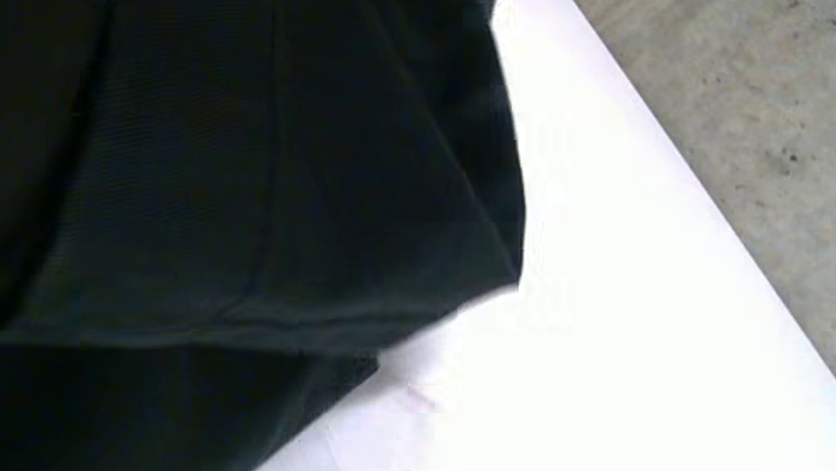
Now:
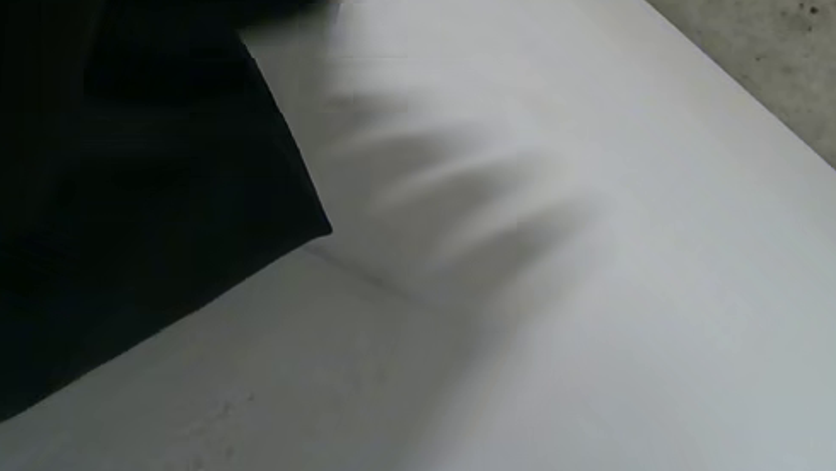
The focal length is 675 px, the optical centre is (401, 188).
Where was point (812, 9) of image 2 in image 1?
[793, 157]
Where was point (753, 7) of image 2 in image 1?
[742, 141]
